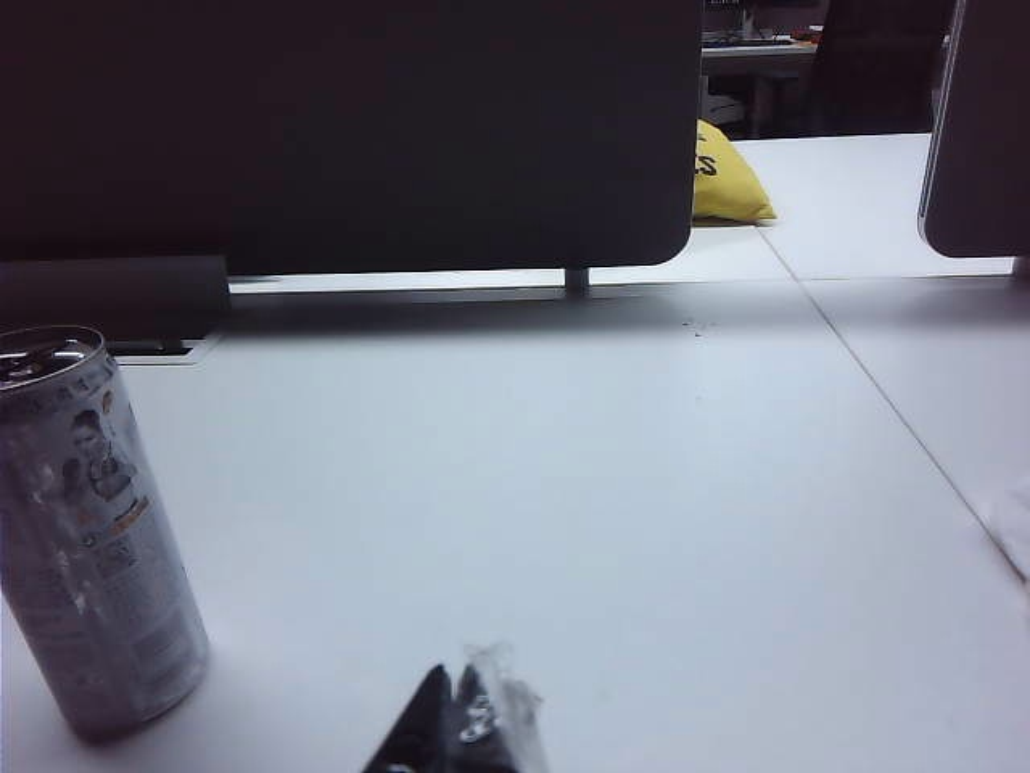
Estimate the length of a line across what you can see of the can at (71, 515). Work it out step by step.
Actual size ≈ 15.3 cm
Opposite edges: (11, 332), (141, 726)
Size in the image = √((141 − 11)² + (726 − 332)²) = 415 px
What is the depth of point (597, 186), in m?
0.616
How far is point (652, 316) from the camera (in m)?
0.620
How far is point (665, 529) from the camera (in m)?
0.371
